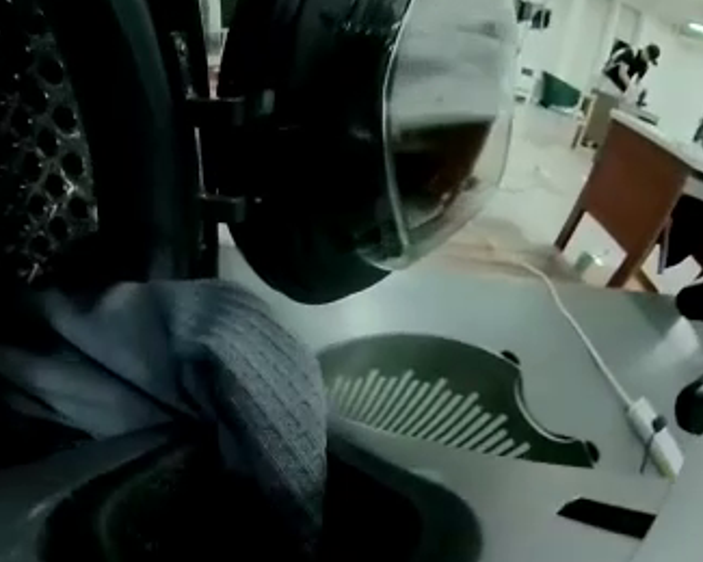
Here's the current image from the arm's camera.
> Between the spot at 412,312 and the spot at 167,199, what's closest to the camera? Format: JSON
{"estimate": "spot at 167,199"}
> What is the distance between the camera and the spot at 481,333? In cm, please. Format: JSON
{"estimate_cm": 76.1}
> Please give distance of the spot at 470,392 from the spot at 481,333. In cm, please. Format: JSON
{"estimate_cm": 41.6}
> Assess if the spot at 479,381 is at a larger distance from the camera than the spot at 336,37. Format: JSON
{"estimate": true}
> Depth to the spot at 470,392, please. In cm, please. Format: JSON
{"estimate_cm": 37.6}
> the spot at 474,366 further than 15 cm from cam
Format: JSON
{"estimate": true}
